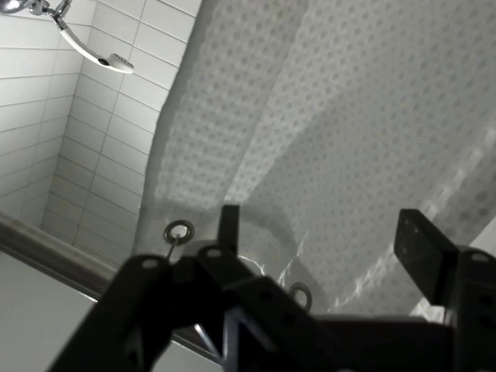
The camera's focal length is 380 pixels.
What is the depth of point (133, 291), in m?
0.099
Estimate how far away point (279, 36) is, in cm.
20.2
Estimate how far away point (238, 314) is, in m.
0.092
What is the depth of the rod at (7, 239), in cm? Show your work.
Physical size ≈ 2.4 cm
Edges: (2, 251), (18, 220)
Apparent size = √((18 - 2)² + (251 - 220)²) = 35 px
Depth = focal length · physical size / apparent size = 380 · 2.4 / 35 = 26.1 cm
